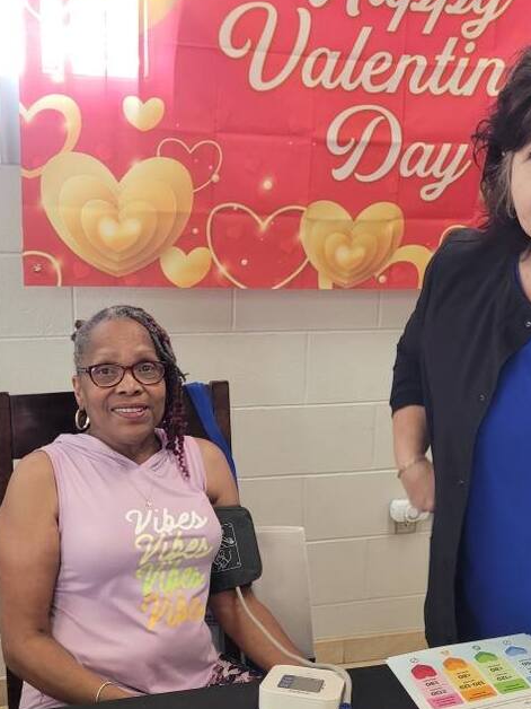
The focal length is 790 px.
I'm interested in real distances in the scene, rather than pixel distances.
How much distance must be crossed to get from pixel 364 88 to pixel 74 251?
0.87m

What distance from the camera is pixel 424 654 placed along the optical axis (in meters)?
1.17

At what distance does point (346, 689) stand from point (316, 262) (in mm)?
1352

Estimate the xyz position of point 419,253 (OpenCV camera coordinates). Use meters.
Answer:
(0.44, -0.28, 2.28)

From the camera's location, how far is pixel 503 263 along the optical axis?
4.66 feet

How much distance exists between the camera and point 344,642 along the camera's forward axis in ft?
8.22

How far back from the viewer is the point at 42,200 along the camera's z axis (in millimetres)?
1950

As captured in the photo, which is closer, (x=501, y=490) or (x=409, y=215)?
(x=501, y=490)

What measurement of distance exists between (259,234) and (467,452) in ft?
3.28

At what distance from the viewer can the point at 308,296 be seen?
2267mm

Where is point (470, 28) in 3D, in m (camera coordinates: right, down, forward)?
(0.55, -0.87, 2.18)

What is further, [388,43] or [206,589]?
[388,43]

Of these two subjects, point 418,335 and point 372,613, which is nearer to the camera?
point 418,335

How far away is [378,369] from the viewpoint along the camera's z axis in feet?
7.79

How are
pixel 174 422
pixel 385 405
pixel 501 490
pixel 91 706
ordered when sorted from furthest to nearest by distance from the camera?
1. pixel 385 405
2. pixel 174 422
3. pixel 501 490
4. pixel 91 706

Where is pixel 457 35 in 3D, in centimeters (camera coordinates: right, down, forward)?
(51, -85, 218)

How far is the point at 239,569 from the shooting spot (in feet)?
4.75

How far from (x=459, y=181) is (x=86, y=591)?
5.01 ft

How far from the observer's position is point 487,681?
111cm

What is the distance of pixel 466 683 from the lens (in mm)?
1097

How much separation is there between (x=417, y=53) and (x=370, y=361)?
85 cm

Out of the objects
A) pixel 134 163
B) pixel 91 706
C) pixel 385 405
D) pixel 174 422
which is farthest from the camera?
pixel 385 405

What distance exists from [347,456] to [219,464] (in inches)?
34.6
